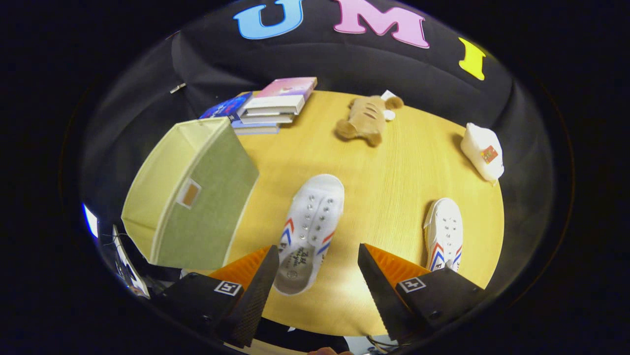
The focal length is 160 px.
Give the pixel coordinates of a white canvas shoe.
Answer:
(310, 227)

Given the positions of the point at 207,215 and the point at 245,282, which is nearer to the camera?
the point at 245,282

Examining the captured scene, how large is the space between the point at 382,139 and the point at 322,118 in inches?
7.99

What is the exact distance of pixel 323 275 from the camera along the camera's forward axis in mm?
231

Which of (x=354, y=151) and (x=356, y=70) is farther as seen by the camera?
(x=356, y=70)

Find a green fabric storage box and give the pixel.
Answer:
(197, 197)

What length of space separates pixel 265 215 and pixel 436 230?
0.33 m

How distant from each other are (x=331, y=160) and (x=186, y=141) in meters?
0.37

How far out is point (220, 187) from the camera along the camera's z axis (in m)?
0.24

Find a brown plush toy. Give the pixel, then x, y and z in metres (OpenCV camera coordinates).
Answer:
(366, 118), at (0.119, -0.186, 0.361)

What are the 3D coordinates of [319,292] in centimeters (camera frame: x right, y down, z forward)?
(0.0, 20.8, 21.2)

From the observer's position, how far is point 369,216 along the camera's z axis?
28.8 cm

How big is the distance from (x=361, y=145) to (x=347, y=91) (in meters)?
0.40

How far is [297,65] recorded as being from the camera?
51.4 cm

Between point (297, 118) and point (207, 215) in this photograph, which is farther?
point (297, 118)

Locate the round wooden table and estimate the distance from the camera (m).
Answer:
(384, 177), 0.336 m

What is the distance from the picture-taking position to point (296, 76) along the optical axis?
57.4cm

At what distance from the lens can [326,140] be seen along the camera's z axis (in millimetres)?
413

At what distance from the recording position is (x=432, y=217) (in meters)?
0.24

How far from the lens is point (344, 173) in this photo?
348 millimetres

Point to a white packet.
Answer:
[483, 150]

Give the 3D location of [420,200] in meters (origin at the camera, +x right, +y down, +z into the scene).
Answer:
(0.216, 0.042, 0.297)
